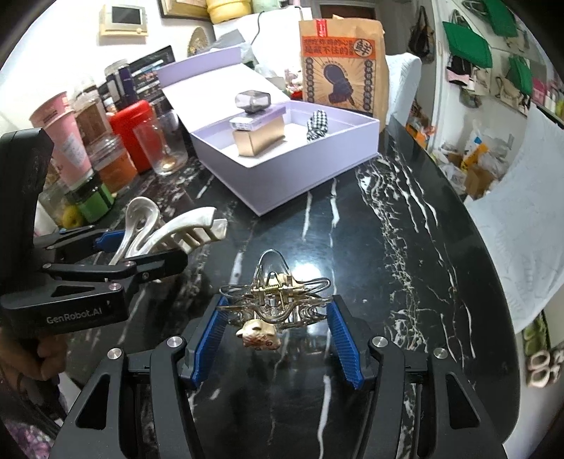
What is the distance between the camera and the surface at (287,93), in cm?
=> 45.7 centimetres.
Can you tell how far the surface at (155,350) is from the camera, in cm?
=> 6.7 centimetres.
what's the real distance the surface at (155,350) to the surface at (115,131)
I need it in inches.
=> 17.9 inches.
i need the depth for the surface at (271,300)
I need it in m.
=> 0.113 metres.
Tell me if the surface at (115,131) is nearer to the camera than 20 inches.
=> Yes.
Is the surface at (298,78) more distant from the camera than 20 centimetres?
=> Yes.
